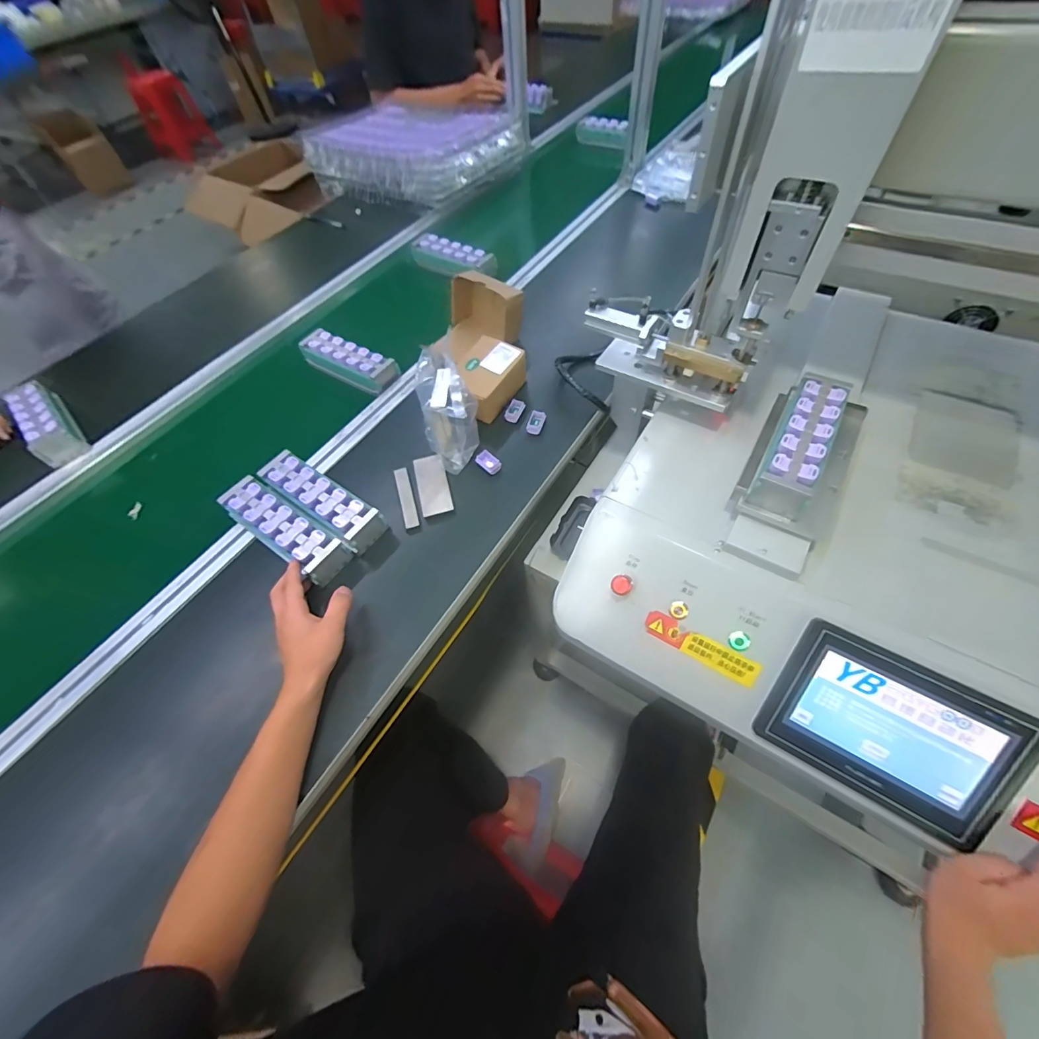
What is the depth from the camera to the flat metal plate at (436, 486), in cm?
64.0
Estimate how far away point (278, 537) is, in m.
0.56
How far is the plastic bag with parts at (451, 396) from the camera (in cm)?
62.9
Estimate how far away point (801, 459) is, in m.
0.48
